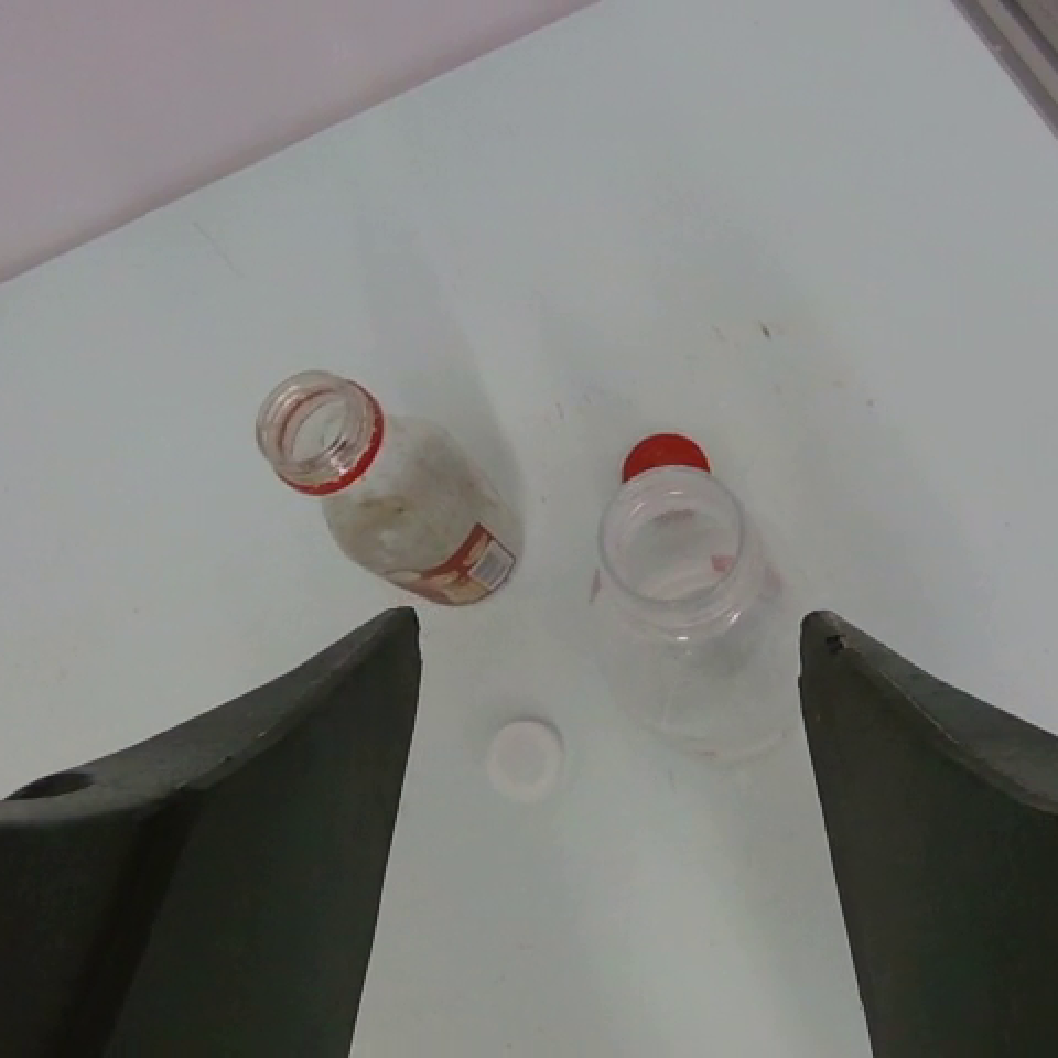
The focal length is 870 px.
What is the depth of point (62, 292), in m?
0.491
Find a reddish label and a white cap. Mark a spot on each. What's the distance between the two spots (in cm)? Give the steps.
Reddish label: at (477, 567), depth ≈ 36.1 cm
White cap: at (525, 759), depth ≈ 37.3 cm
Offset in the image plane ≈ 8.6 cm
Depth offset = 37.3 − 36.1 = 1.2 cm
Straight-line distance = √(offset in the image plane² + depth offset²) = √(8.6² + 1.2²) = 8.7 cm
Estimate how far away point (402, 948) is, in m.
0.359
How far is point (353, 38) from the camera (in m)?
0.471
